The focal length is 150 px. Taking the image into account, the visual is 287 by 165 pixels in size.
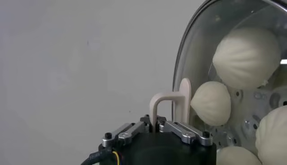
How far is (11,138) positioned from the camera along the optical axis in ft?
1.628

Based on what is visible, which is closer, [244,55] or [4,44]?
[244,55]

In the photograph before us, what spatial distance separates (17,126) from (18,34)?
0.303m

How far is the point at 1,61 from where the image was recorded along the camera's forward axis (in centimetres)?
47.3

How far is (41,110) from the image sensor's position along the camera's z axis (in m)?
0.488

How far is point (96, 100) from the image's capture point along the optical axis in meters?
0.486

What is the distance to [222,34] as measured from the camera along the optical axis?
0.230m

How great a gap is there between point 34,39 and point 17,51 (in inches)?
2.76

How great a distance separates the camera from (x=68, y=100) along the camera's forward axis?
484 mm

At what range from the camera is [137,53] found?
1.577 ft

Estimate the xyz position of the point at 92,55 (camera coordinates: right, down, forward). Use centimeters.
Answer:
(-16.9, -9.1, 47.0)

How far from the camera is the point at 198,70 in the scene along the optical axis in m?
0.292

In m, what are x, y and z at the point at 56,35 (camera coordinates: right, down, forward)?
(-0.281, -0.152, 0.465)

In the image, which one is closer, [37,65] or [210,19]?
[210,19]

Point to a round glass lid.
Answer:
(179, 68)

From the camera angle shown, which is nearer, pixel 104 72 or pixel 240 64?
pixel 240 64

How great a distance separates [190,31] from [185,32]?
0.041ft

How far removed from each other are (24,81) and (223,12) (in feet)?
1.912
